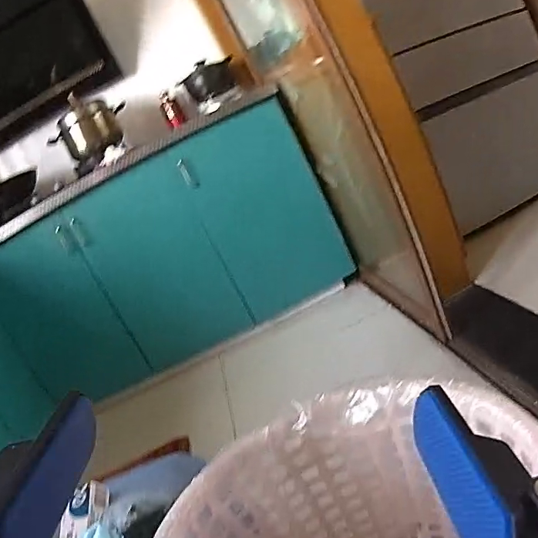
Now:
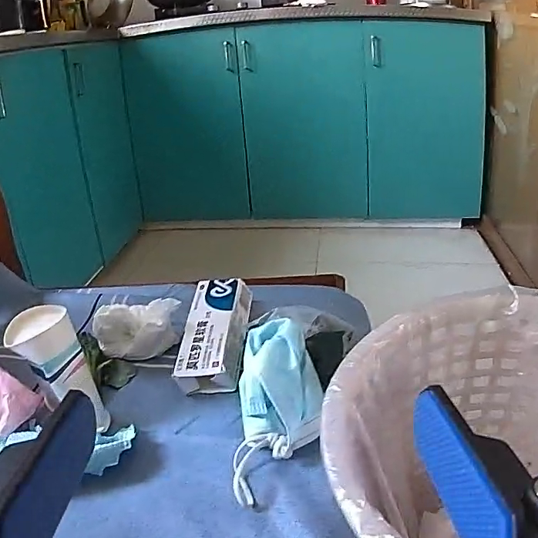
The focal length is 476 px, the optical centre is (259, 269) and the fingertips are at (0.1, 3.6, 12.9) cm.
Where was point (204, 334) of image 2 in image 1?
out of view
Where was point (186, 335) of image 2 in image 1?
out of view
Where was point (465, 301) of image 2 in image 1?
[252, 439]
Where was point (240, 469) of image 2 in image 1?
out of view
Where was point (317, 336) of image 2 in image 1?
[134, 524]
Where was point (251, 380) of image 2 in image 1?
out of view
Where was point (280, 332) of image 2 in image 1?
out of view
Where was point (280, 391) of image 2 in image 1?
out of view
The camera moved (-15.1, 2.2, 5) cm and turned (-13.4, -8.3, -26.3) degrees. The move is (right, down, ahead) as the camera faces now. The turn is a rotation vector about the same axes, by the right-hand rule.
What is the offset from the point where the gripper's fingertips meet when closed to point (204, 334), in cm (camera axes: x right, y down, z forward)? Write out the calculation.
Same point in image 1: out of view, so can't triangulate
Depth by eye ≈ 38.7 cm
Right of the camera = (x - centre x) * depth / focal length = (204 - 259) * 38.7 / 476 = -4.5 cm
Down from the camera = (y - centre y) * depth / focal length = (334 - 269) * 38.7 / 476 = 5.3 cm
From the fingertips = (right, down, depth) - fingertips = (-4.5, 5.3, 38.7) - (0.1, 3.6, 12.9) = (-4.6, 1.7, 25.8) cm
Between the fingers? no
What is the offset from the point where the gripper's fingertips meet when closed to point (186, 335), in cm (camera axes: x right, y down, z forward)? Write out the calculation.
Same point in image 1: out of view, so can't triangulate
Depth by eye ≈ 38.9 cm
Right of the camera = (x - centre x) * depth / focal length = (186 - 259) * 38.9 / 476 = -6.0 cm
Down from the camera = (y - centre y) * depth / focal length = (335 - 269) * 38.9 / 476 = 5.4 cm
From the fingertips = (right, down, depth) - fingertips = (-6.0, 5.4, 38.9) - (0.1, 3.6, 12.9) = (-6.1, 1.8, 26.0) cm
Between the fingers? no
